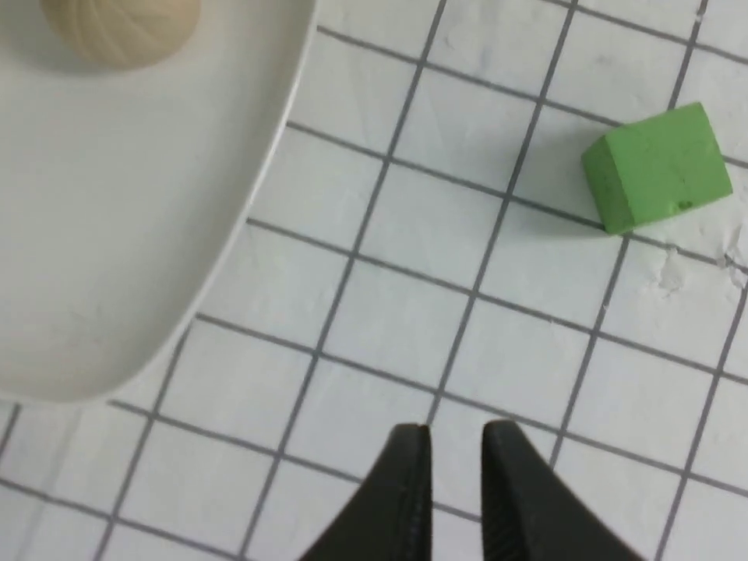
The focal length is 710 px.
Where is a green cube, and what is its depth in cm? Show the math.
Position in the image: (654, 164)
Edges: (591, 190), (719, 147)
Size in the image = √((719 - 591)² + (190 - 147)²) = 135 px
Physical size ≈ 4.6 cm
Distance from the camera = focal length × physical size / size in the image = 710 × 4.6 / 135 = 24.2 cm
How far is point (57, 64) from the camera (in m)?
0.264
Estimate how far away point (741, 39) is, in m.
0.281
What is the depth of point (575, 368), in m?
0.270
